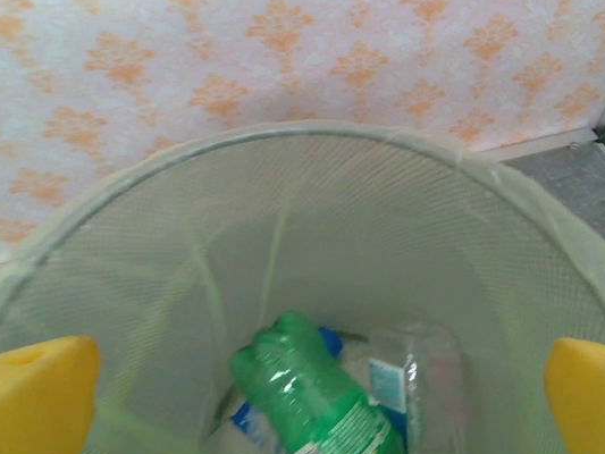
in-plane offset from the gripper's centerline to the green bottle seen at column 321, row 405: 0 centimetres to the left, 15 centimetres down
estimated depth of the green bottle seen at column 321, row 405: 26 centimetres
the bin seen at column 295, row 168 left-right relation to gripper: Left
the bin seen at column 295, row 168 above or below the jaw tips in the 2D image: Above
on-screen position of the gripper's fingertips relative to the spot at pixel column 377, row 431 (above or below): Above
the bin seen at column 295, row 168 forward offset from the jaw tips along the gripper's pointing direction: 16 centimetres
